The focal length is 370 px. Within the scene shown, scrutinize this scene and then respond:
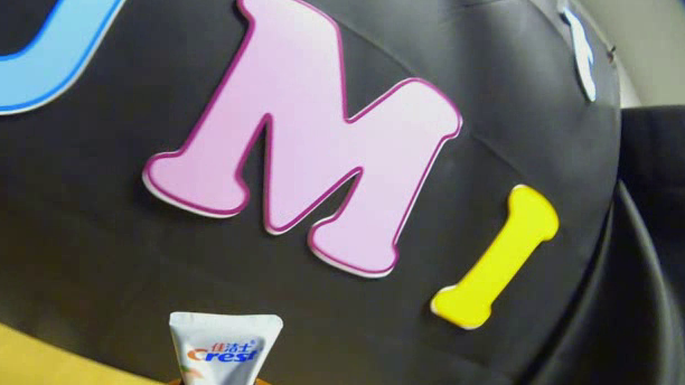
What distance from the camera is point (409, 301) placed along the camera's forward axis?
0.517 meters

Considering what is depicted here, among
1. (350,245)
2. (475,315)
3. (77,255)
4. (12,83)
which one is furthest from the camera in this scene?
(475,315)

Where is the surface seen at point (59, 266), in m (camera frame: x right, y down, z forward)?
(-0.334, 0.099, 0.323)

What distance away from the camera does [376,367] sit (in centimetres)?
53.1

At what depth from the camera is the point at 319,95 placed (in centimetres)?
40.4

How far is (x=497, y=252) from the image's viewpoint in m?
0.580

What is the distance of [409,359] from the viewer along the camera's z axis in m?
0.553

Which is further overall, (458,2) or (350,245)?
(458,2)

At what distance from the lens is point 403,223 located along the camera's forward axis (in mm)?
482

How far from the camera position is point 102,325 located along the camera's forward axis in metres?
0.361

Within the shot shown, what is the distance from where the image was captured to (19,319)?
1.028 ft

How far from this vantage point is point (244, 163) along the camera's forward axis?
38.2 centimetres

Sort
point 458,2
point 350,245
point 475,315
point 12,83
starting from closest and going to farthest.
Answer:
point 12,83
point 350,245
point 458,2
point 475,315

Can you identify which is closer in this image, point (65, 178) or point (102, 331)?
point (65, 178)

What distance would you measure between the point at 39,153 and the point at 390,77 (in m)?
0.437

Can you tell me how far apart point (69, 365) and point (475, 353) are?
719 millimetres

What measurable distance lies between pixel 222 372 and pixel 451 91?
19.98 inches

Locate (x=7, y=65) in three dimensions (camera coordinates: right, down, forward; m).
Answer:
(-0.333, -0.176, 0.234)

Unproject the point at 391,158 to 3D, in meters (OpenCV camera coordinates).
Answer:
(0.064, -0.049, 0.457)

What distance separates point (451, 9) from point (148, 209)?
0.576 m

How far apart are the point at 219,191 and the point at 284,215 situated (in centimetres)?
8.2

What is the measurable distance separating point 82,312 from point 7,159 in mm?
249

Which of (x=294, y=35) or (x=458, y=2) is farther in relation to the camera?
(x=458, y=2)
